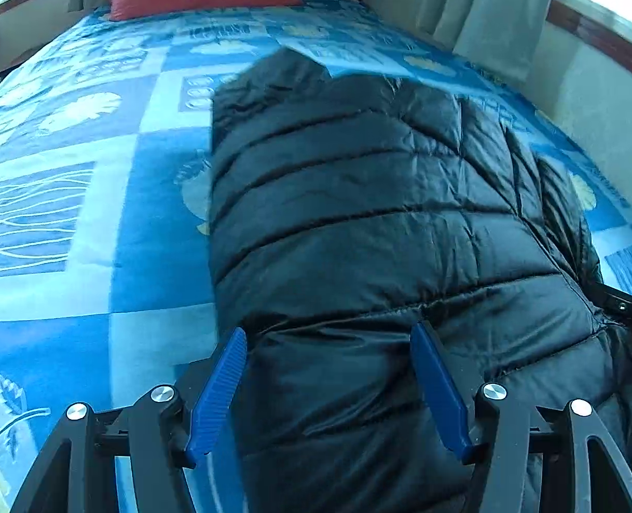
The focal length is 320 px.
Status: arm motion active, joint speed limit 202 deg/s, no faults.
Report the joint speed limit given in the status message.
202 deg/s
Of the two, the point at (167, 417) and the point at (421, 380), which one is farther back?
The point at (421, 380).
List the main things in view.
Bed, patterned sheet, puffer jacket, pillow, curtain, gripper fingers
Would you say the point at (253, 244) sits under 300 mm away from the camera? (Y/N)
Y.
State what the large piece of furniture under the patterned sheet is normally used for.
Sleeping or resting
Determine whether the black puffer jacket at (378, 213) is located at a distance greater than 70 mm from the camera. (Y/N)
Y.
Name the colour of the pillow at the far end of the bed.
The pillow is red.
